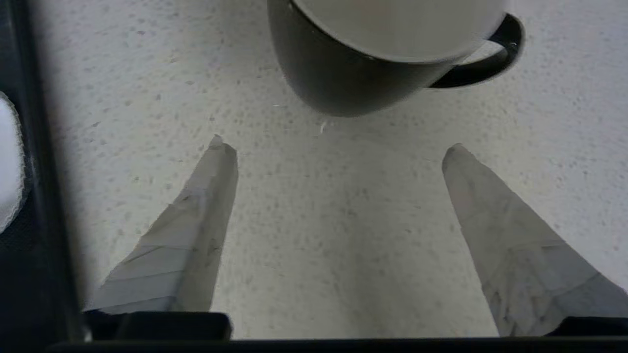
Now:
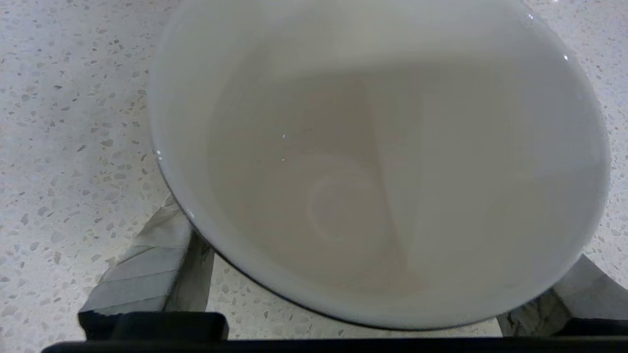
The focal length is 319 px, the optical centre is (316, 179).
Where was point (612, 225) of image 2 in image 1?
[521, 104]
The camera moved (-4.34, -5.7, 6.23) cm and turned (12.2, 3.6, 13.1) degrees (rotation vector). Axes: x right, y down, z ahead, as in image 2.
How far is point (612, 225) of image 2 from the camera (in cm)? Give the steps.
Match in image 1: (521, 104)
Lens distortion: small
Corrected for the turn = (521, 104) rotated by (-12.2, -3.6, -13.1) degrees = (474, 135)
Disparity in x = 474 − 612 = -138 px
Pixels from centre = 474 − 316 = 158 px
Depth = (focal length × move right − pixels from centre × move ahead) ÷ disparity = (319 × (-4.34) − 158 × 6.23) ÷ (-138) = (-1384.46 − 984.34) ÷ (-138) = -2368.8 ÷ (-138) = 17.2 cm
